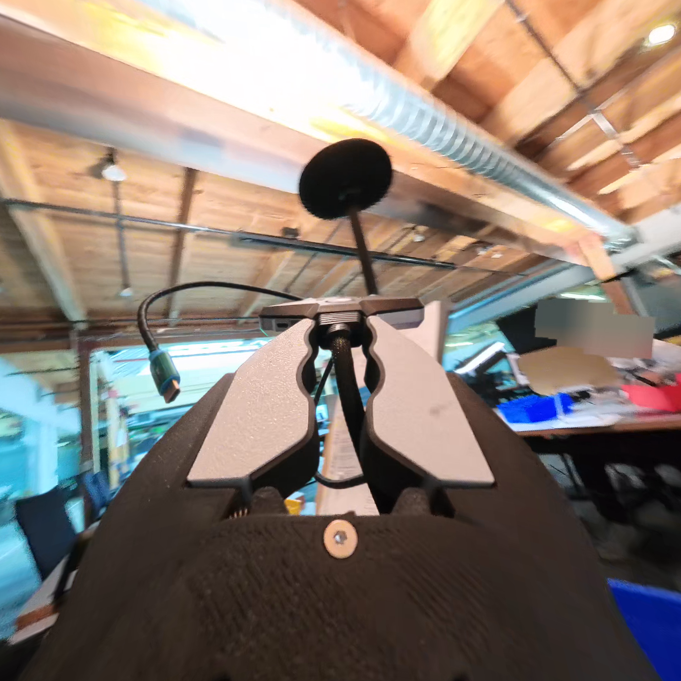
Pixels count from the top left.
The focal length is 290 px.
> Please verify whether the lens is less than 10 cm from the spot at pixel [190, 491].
Yes.
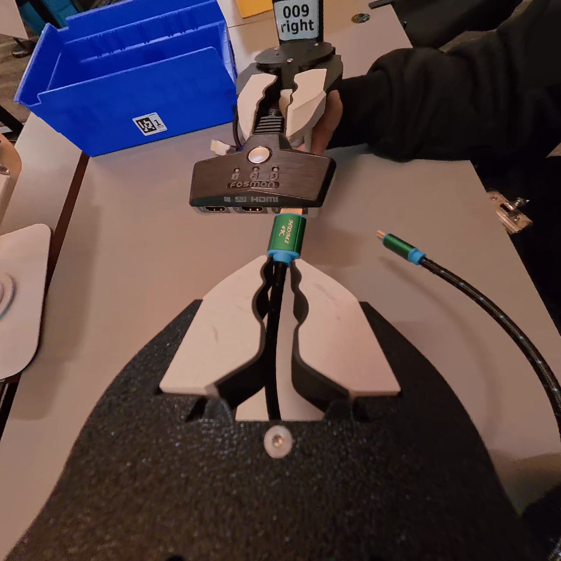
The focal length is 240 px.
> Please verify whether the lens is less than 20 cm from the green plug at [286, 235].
Yes.
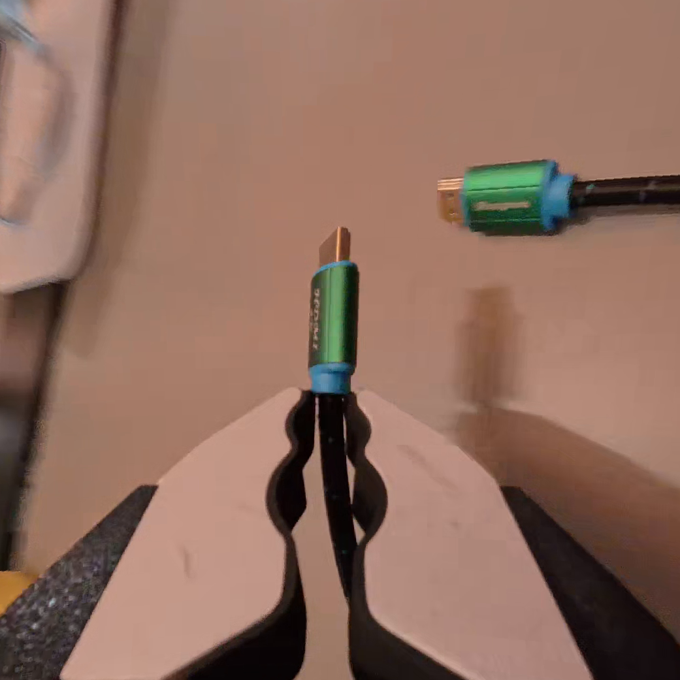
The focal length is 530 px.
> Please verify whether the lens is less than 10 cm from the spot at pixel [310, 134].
No.
